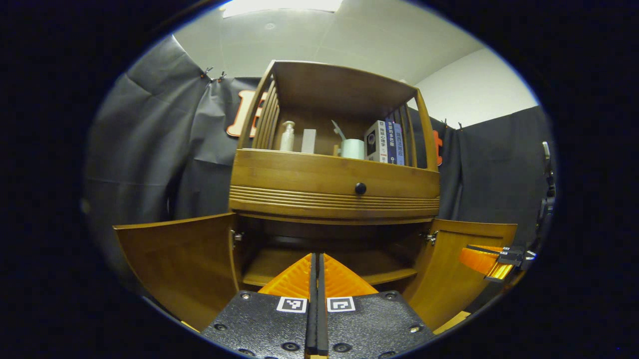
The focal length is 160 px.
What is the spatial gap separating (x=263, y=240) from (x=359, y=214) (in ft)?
1.45

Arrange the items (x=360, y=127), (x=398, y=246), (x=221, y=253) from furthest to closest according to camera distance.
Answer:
(x=360, y=127), (x=398, y=246), (x=221, y=253)

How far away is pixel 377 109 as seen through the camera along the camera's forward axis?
646 mm

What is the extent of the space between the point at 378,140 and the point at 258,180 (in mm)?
484

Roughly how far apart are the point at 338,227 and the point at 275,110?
632mm

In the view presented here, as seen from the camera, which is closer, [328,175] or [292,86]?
[328,175]

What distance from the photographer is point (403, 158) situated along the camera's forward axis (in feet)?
1.80

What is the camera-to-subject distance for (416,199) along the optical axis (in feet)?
1.08

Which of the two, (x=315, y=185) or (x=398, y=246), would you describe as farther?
(x=398, y=246)

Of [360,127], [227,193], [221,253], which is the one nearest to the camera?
[221,253]

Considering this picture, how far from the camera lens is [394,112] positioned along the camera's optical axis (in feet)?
2.06

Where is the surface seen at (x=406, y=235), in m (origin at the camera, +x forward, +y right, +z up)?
(0.452, 0.294, -0.208)

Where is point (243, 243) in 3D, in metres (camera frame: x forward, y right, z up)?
(0.350, -0.191, -0.180)

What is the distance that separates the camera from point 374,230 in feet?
2.17

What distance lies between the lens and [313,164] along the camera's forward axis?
306mm

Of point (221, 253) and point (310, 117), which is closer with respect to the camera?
point (221, 253)

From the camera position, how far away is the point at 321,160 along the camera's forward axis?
0.31 meters

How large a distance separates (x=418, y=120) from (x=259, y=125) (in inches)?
34.00

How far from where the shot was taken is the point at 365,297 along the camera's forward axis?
59mm

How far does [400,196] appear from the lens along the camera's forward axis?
0.33 metres

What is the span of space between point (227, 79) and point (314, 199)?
948mm

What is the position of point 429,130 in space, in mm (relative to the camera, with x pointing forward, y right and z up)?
(392, 348, 182)

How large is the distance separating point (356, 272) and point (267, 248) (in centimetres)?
34.2
